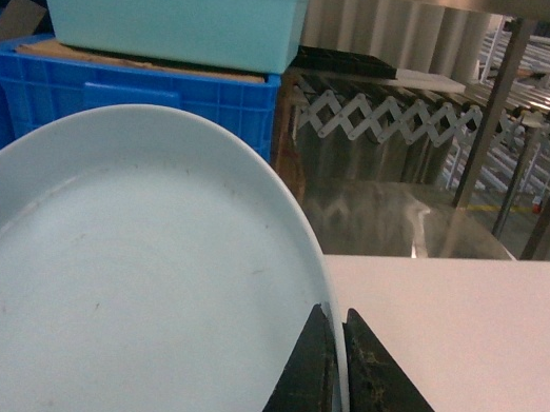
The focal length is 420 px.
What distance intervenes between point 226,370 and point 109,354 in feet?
0.132

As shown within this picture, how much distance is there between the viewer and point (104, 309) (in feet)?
0.449

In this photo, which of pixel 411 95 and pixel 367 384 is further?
pixel 411 95

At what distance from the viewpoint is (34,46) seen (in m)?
0.514

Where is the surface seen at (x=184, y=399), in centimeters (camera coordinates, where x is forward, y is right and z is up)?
(11.3, -2.4, -5.3)

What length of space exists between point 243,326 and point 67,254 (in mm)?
73

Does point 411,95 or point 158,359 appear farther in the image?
point 411,95

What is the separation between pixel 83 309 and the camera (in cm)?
14.0

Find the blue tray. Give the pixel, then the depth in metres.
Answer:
[119, 312], 0.134 metres

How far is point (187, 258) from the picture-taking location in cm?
13.3

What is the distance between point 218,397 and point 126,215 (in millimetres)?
70

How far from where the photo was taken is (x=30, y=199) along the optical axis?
0.158 m

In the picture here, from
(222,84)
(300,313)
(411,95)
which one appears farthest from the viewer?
(411,95)

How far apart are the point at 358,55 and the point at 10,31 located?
1414 mm

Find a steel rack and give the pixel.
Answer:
[542, 91]

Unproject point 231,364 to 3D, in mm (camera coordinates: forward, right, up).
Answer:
(114, -12, -43)

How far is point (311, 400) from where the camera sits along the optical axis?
6.9 cm

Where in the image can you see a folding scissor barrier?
(392, 122)

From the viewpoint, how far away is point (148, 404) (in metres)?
0.116

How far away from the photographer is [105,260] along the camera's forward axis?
144mm
